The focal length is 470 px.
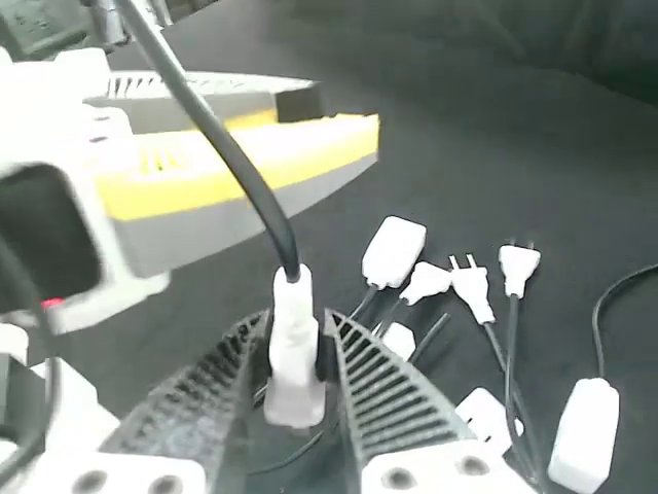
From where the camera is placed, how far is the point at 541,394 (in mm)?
256

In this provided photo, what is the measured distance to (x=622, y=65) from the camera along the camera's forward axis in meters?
0.403

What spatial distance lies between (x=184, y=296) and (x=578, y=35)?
396 mm

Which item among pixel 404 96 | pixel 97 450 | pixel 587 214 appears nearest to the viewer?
pixel 97 450

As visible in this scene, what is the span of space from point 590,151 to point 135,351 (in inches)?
14.23

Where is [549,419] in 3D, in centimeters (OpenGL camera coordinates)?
(12.0, -9.5, -24.8)

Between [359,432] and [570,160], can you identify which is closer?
[359,432]

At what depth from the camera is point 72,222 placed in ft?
0.352

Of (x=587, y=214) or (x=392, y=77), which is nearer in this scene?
(x=587, y=214)

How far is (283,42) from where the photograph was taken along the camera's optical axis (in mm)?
518

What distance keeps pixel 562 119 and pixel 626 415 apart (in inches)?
9.54

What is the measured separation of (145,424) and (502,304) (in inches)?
9.93

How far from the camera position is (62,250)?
0.110m

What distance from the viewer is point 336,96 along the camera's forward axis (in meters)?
0.446

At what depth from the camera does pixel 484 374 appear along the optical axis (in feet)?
0.874

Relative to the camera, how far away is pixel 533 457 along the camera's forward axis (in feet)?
0.776

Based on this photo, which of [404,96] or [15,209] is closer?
[15,209]

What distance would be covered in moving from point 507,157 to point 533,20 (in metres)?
0.152

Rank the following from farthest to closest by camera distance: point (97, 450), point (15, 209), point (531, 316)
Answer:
point (531, 316) → point (15, 209) → point (97, 450)

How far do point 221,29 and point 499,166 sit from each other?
373 millimetres

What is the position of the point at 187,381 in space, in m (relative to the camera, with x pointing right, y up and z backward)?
(-0.028, -0.029, -0.095)

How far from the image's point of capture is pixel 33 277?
111 mm

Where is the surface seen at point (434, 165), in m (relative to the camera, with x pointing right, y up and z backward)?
(0.089, 0.060, -0.373)
